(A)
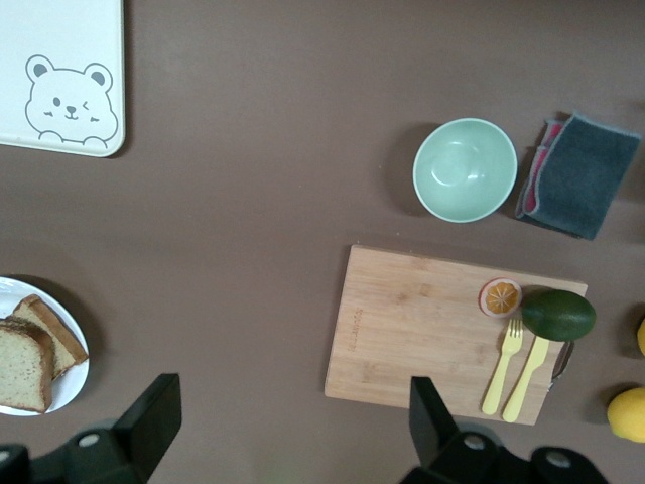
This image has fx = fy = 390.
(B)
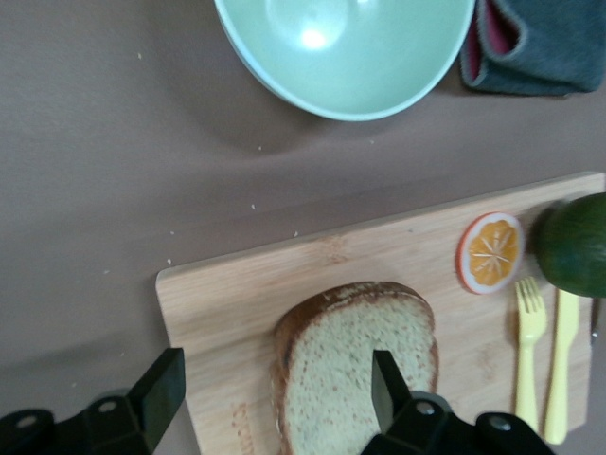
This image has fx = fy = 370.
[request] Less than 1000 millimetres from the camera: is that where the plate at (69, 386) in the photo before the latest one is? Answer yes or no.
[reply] Yes.
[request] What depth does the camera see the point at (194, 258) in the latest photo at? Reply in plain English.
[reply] From where the picture was taken, the point at (194, 258) in the latest photo is about 205 millimetres away.
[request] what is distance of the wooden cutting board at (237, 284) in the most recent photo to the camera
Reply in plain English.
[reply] From the lens, the wooden cutting board at (237, 284) in the most recent photo is about 201 millimetres away.
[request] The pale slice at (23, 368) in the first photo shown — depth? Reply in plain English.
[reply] The pale slice at (23, 368) in the first photo shown lies at roughly 529 millimetres from the camera.
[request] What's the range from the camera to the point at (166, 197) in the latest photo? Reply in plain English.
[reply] The point at (166, 197) in the latest photo is at a depth of 193 millimetres.
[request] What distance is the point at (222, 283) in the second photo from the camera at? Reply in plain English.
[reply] From where the picture was taken, the point at (222, 283) in the second photo is about 198 millimetres away.
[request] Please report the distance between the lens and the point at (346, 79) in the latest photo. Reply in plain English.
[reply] The depth of the point at (346, 79) in the latest photo is 189 millimetres.
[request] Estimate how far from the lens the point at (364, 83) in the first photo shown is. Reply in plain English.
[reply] The point at (364, 83) in the first photo shown sits 477 millimetres from the camera.
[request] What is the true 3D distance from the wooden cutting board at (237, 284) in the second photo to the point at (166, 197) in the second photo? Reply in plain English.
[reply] A string stretched from the wooden cutting board at (237, 284) in the second photo to the point at (166, 197) in the second photo would measure 60 millimetres.
